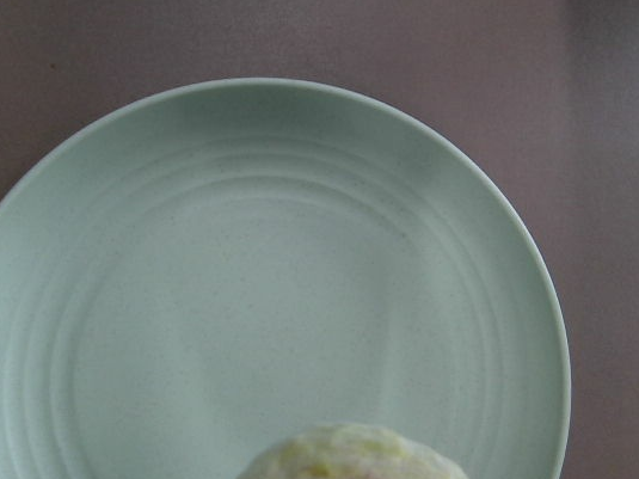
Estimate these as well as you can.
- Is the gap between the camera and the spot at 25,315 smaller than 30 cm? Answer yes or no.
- yes
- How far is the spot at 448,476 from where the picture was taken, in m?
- It's about 0.221 m away.
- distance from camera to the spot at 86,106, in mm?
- I'd estimate 220 mm.
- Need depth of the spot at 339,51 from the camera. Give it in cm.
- Maybe 23.7 cm.
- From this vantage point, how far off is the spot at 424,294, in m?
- Depth: 0.229 m.
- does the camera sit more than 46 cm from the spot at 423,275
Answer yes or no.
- no
